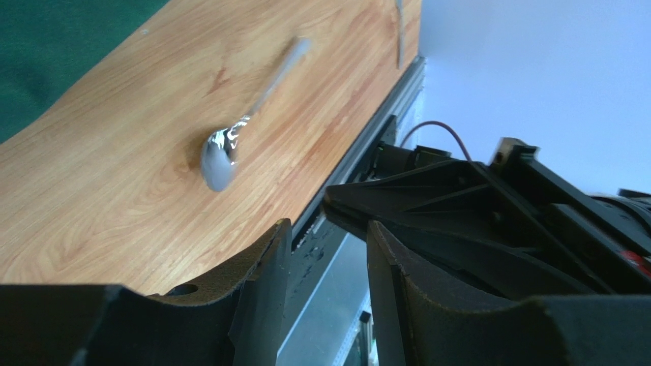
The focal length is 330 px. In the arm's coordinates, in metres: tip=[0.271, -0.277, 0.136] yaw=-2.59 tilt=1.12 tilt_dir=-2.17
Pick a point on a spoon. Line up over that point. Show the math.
Spoon: at (225, 148)
Where the gripper would land: (147, 169)
Gap right in the image ≈ 0.064 m
Gap up in the image ≈ -0.009 m (measured in the arm's xy plane; from this camera angle, the point appears above the landing spot)
Image right, in the arm's axes = (cos(yaw), sin(yaw)) = (cos(-2.59), sin(-2.59)) = (-0.852, -0.524)
Image up, in the arm's axes = (-sin(yaw), cos(yaw)) = (0.524, -0.852)
Move = gap right × image right + gap up × image up = 0.064 × (-0.852, -0.524) + (-0.009) × (0.524, -0.852) = (-0.059, -0.026) m
New position = tip + move = (0.271, -0.277) + (-0.059, -0.026) = (0.212, -0.303) m
Distance to move = √((-0.059)² + (-0.026)²) = 0.064 m
Lined up already (within 0.02 m)? 0.064 ≥ 0.02, so no
